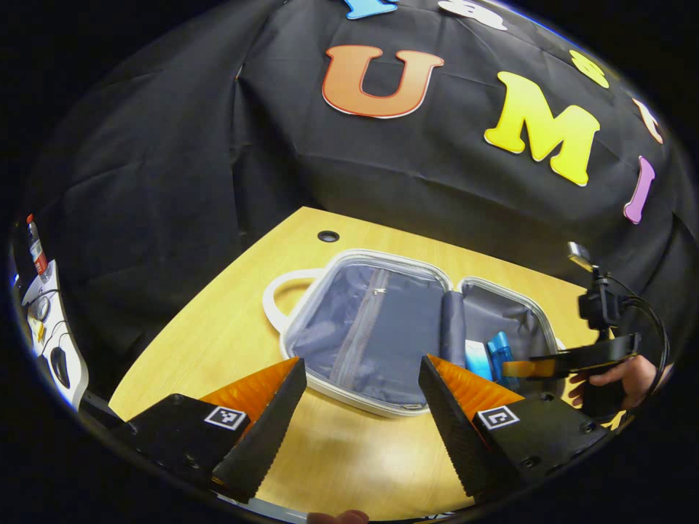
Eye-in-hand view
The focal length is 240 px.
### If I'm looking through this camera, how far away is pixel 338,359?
~23.7 cm.

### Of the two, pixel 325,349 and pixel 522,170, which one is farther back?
Pixel 522,170.

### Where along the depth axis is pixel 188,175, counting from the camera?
~44.6 cm.

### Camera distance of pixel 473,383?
~9.3 cm.

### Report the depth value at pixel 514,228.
~51.5 cm.

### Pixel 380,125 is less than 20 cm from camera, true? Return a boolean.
False

